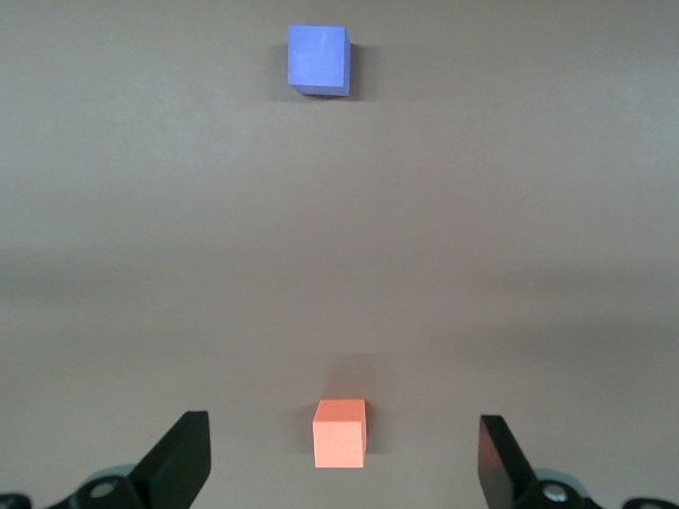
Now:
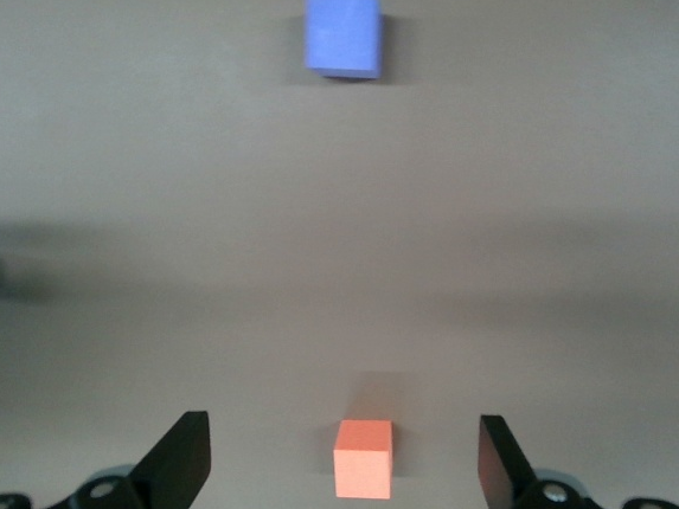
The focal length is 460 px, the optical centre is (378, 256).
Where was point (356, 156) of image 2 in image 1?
[331, 161]
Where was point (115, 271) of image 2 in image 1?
[115, 266]
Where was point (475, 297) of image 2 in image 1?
[437, 284]
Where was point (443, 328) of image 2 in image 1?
[410, 312]
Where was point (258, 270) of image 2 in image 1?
[245, 263]
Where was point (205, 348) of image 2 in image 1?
[196, 336]
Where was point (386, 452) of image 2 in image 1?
[360, 424]
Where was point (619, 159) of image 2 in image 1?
[552, 162]
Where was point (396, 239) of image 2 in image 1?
[366, 233]
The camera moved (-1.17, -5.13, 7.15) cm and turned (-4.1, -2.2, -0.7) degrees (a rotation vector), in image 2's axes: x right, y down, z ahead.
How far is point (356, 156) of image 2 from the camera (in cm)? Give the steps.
Same point in image 1: (331, 161)
Lens distortion: small
Without the rotation = (331, 161) rotated by (4.1, 2.2, 0.7) degrees = (350, 126)
Parallax in y = 126 - 156 = -30 px
Pixels from centre = 126 - 256 = -130 px
Depth = (focal length * move down - pixels from centre * move ahead) / parallax = (460 * (-5.13) - (-130) * 7.15) / (-30) = (-2359.8 - (-929.5)) / (-30) = -1430.3 / (-30) = 47.7 cm
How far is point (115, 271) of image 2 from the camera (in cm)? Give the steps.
Same point in image 1: (115, 266)
Lens distortion: small
Without the rotation = (115, 266) rotated by (4.1, 2.2, 0.7) degrees = (138, 230)
Parallax in y = 230 - 271 = -41 px
Pixels from centre = 230 - 256 = -26 px
Depth = (focal length * move down - pixels from centre * move ahead) / parallax = (460 * (-5.13) - (-26) * 7.15) / (-41) = (-2359.8 - (-185.9)) / (-41) = -2173.9 / (-41) = 53.0 cm
